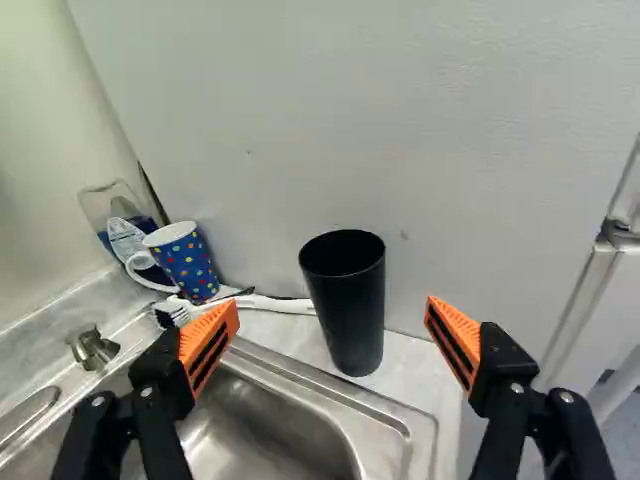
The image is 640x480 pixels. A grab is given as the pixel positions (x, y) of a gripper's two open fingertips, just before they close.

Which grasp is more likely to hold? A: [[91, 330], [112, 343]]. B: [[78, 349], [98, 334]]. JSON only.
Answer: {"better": "A", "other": "too_narrow"}

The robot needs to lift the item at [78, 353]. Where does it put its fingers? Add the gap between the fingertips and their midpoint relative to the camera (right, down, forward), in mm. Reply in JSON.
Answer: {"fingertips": [[65, 367], [121, 329]], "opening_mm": 80, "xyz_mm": [-367, 154, 365]}

